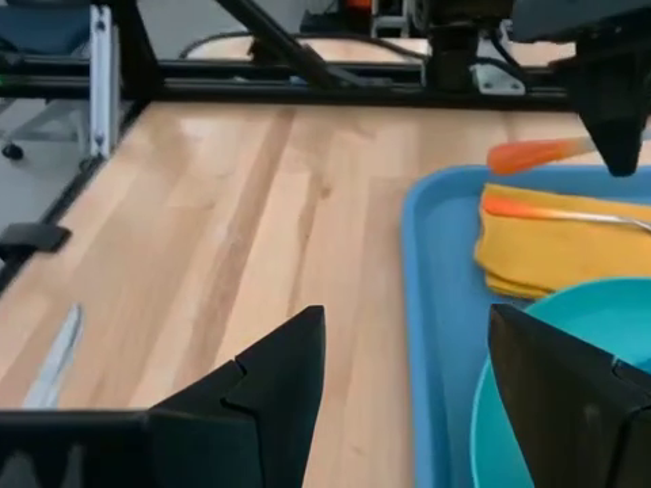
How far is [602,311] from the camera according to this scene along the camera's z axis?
28.1 cm

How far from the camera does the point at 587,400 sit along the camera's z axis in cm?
6.3

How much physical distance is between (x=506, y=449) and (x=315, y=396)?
0.20 m

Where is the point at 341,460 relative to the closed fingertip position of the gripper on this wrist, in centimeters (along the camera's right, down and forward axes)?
(-1.1, 10.7, 14.8)

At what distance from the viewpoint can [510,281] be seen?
1.021 feet

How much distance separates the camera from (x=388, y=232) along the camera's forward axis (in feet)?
1.23

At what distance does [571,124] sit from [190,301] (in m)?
0.43

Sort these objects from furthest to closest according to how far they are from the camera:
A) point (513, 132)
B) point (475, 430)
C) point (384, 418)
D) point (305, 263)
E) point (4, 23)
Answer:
point (4, 23) → point (513, 132) → point (305, 263) → point (384, 418) → point (475, 430)

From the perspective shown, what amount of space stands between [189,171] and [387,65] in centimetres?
27.3

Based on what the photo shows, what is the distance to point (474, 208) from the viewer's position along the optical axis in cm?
38.3

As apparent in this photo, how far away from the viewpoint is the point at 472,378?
278 millimetres

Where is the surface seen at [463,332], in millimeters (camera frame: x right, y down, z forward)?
(97, 62, 301)

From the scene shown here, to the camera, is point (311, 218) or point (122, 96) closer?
point (311, 218)

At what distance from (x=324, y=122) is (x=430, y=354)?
30.7 centimetres

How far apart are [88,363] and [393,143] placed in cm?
33.5

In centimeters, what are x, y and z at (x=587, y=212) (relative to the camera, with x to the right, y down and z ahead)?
(22.3, -2.7, 35.5)

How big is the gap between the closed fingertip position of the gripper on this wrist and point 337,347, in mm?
205

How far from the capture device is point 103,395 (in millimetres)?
297

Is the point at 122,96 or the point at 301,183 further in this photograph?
the point at 122,96

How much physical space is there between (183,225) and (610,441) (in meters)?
0.38

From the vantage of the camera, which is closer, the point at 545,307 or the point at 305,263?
the point at 545,307

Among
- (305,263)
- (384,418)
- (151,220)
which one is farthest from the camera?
(151,220)

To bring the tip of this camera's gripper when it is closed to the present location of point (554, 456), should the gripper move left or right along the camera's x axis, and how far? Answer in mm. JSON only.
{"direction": "right", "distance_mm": 20}

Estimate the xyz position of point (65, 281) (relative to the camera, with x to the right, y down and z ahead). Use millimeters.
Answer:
(-206, 30, 367)

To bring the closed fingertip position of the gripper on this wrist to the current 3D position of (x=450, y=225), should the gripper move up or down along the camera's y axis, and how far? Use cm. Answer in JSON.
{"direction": "up", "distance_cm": 3.5}

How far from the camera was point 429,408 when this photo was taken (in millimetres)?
250

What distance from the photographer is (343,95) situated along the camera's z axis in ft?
1.67
